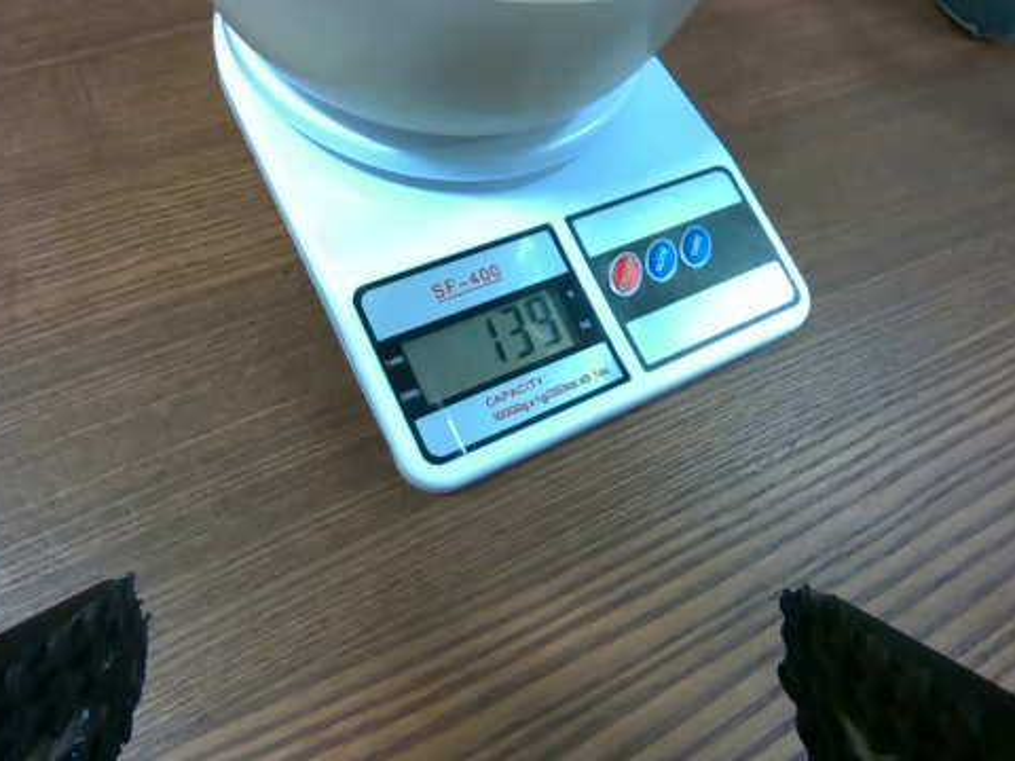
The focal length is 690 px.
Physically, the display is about 4.9 centimeters in length.
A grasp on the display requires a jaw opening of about 1.9 centimeters.
